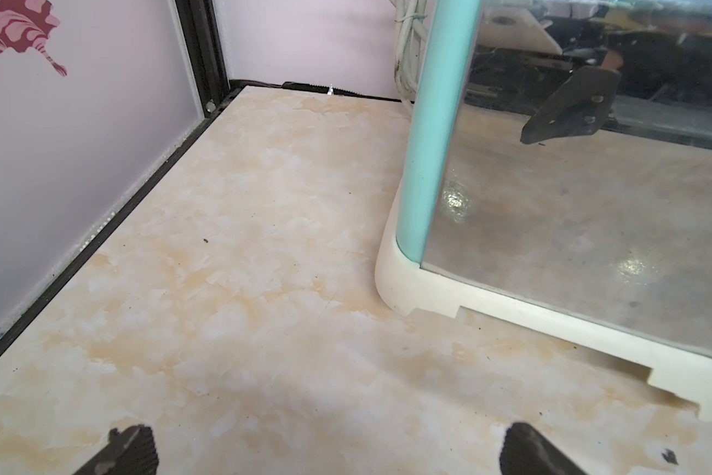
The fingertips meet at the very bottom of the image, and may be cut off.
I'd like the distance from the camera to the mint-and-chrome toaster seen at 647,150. approx. 123 mm
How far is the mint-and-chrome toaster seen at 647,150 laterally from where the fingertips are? right by 109 mm
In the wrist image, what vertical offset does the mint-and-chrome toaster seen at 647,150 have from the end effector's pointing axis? up by 57 mm
